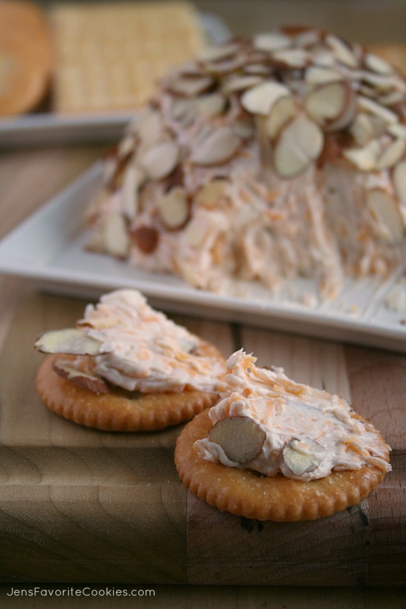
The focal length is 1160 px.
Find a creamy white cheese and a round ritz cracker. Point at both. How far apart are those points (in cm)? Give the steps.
Creamy white cheese: pixel (292, 422), depth ≈ 25.9 cm
Round ritz cracker: pixel (272, 487), depth ≈ 24.7 cm
Difference in the image plane ≈ 1.4 cm
Depth difference = 25.9 - 24.7 = 1.2 cm
Straight-line distance = √(difference in the image plane² + depth difference²) = √(1.4² + 1.2²) = 1.8 cm
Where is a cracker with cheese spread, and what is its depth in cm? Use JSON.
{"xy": [280, 449], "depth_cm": 24.8}
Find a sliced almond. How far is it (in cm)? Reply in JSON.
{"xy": [69, 342], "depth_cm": 28.7}
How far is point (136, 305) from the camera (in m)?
0.303
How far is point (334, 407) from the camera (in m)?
0.267
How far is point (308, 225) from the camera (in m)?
0.353
